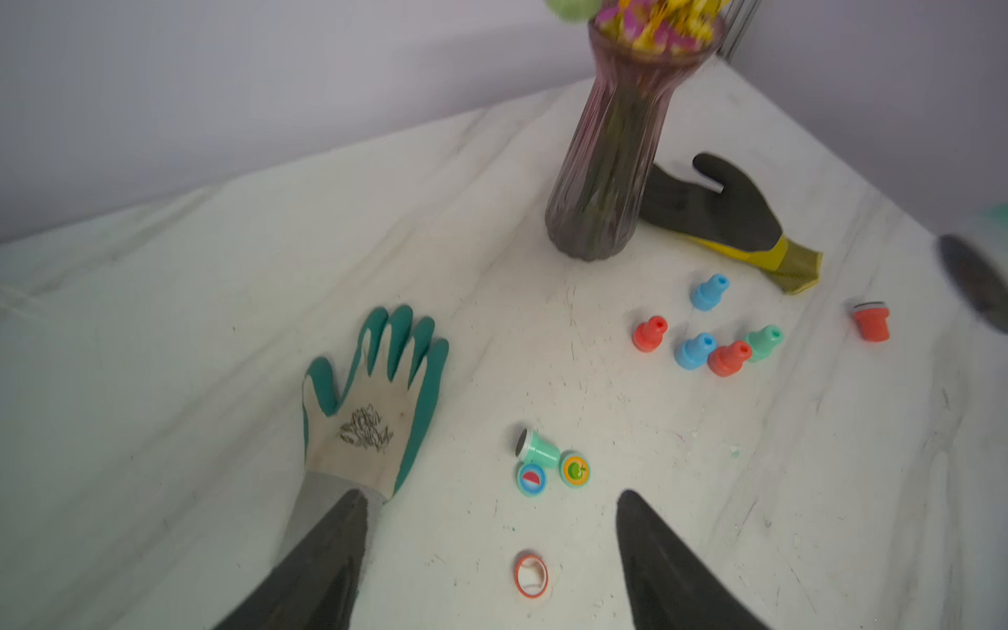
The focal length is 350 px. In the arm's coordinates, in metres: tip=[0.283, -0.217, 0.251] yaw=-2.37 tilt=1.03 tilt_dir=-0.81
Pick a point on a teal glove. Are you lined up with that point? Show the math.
Teal glove: at (376, 405)
Where the gripper would land if it went straight down: (491, 535)
Gap right in the picture ≈ -0.106 m
Gap up in the picture ≈ 0.098 m
Picture right, in the arm's axes = (cos(yaw), sin(yaw)) = (cos(-2.37), sin(-2.37)) = (-0.717, -0.697)
Picture up, in the arm's axes = (-sin(yaw), cos(yaw)) = (0.697, -0.717)
Move = gap right × picture right + gap up × picture up = -0.106 × (-0.717, -0.697) + 0.098 × (0.697, -0.717) = (0.144, 0.004) m
Target = tip + move = (0.283, -0.217) + (0.144, 0.004) = (0.427, -0.213) m
Distance to move = √(0.144² + 0.004²) = 0.144 m
Lined up (within 0.02 m)? 0.144 ≥ 0.02, so no
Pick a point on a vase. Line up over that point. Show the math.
Vase: at (605, 180)
Where the gripper would land if it went straight down: (491, 535)
Gap right in the picture ≈ 0.105 m
Gap up in the picture ≈ 0.266 m
Picture right, in the arm's axes = (cos(yaw), sin(yaw)) = (cos(-2.37), sin(-2.37)) = (-0.717, -0.697)
Picture up, in the arm's axes = (-sin(yaw), cos(yaw)) = (0.697, -0.717)
Move = gap right × picture right + gap up × picture up = 0.105 × (-0.717, -0.697) + 0.266 × (0.697, -0.717) = (0.110, -0.264) m
Target = tip + move = (0.283, -0.217) + (0.110, -0.264) = (0.393, -0.481) m
Distance to move = √(0.110² + (-0.264)²) = 0.286 m
Lined up before the move (within 0.02 m)? 0.286 ≥ 0.02, so no
